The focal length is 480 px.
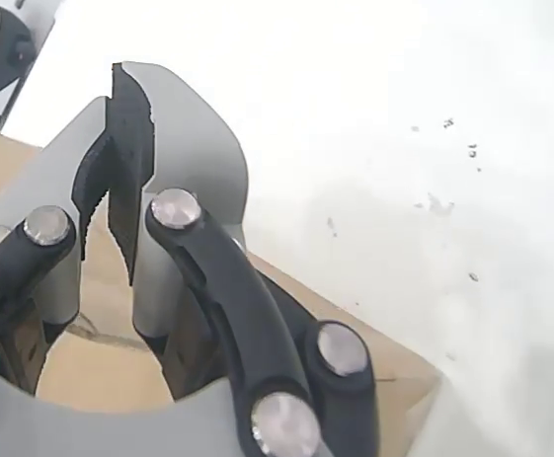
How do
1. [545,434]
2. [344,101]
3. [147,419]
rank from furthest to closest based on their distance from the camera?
[344,101], [545,434], [147,419]

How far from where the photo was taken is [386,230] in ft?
1.00

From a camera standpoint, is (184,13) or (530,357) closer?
(530,357)

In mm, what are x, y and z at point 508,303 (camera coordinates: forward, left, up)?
(266, -103, -32)

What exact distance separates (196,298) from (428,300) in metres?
0.22

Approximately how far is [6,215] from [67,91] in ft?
1.88

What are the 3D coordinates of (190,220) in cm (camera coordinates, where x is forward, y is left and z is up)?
(8.6, 1.5, 0.1)

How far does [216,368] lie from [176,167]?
1.48 inches

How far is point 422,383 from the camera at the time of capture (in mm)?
271

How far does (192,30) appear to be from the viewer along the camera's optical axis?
0.44 meters

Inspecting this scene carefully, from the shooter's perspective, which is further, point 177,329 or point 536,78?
point 536,78

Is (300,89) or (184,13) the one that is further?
(184,13)

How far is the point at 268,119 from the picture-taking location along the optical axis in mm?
369

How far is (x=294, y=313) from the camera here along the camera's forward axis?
0.287 feet

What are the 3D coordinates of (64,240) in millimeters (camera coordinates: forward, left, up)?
(78, 36, -3)

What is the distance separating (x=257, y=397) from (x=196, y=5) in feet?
1.48

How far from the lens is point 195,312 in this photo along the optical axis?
0.08 meters

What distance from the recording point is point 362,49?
32.6 cm

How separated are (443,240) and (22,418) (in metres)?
0.26

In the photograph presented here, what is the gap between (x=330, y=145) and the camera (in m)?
0.33

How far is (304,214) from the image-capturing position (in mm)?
337

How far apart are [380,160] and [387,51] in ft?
0.23

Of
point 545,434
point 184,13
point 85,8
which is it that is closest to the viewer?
point 545,434
